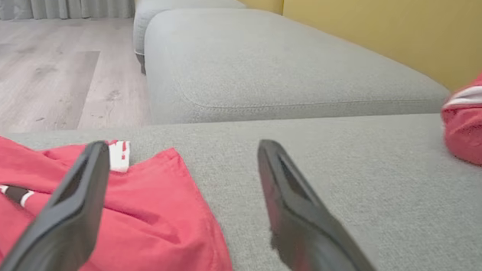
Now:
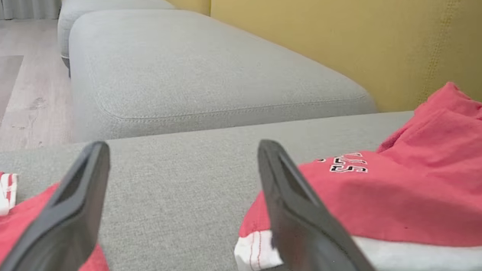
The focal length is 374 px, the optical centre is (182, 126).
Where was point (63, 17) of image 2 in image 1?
[139, 16]
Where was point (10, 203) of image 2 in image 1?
[126, 164]
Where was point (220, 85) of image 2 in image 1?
[297, 80]
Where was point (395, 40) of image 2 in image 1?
out of view
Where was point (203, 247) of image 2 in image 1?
hidden
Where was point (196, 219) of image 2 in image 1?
hidden
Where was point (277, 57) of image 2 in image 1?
[354, 56]
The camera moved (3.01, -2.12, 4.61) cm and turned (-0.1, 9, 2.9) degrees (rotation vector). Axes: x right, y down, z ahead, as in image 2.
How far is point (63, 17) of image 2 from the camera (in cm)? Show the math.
In image 1: (139, 16)
Lens distortion: small
Without the rotation = (139, 16) rotated by (0.1, -9, -2.9) degrees = (72, 16)
Shift in x = 72 − 63 = 9 px, too small to triangulate
Estimated depth ≈ 168.7 cm
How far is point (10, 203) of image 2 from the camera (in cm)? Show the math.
In image 1: (126, 164)
Lens distortion: small
Without the rotation = (126, 164) rotated by (0.1, -9, -2.9) degrees = (66, 169)
Shift in x = 66 − 10 = 56 px
Pixels from centre = 66 − 182 = -116 px
Depth = (focal length × move right − pixels from centre × move ahead) ÷ shift = (374 × 3.01 − (-116) × 4.61) ÷ 56 = (1125.74 − (-534.76)) ÷ 56 = 1660.5 ÷ 56 = 29.7 cm
